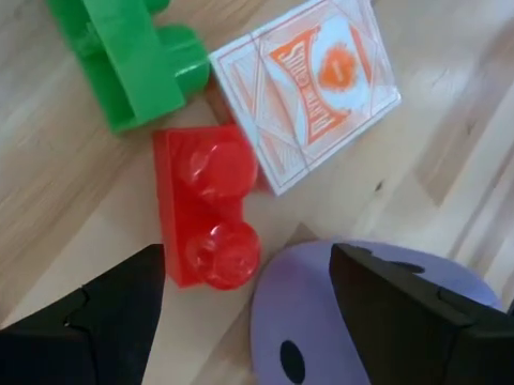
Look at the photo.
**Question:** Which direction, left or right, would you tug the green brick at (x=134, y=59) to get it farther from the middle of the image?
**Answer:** Left.

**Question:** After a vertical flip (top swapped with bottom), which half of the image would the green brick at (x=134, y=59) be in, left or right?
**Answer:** Left.

